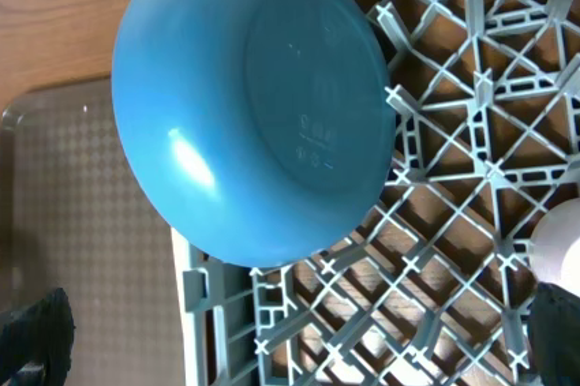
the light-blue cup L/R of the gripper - Left.
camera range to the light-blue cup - 20.8 cm.
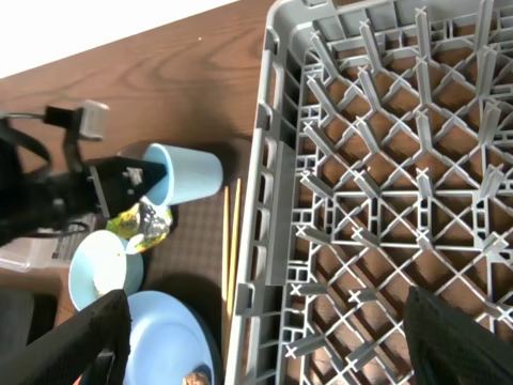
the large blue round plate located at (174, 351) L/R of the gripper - Left.
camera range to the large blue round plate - 45.2 cm.
